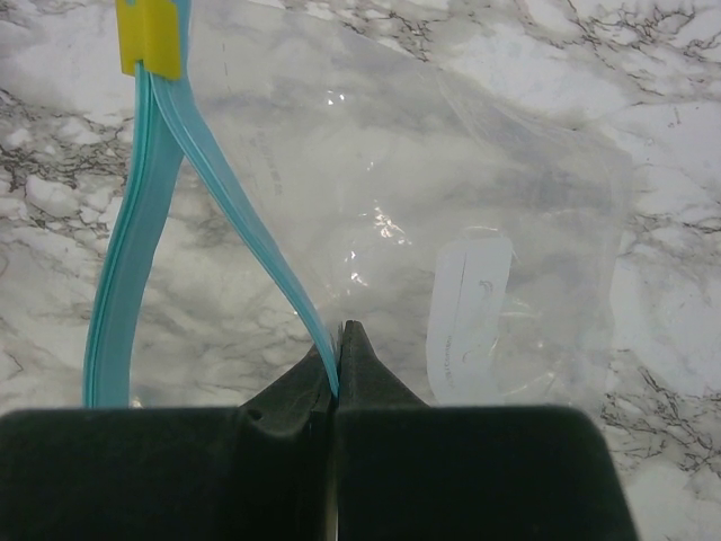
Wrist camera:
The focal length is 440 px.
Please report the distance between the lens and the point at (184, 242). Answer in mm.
Around 301 mm
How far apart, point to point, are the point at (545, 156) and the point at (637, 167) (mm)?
Around 67 mm
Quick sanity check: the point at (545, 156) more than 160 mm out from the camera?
Yes
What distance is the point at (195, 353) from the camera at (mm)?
Around 294 mm
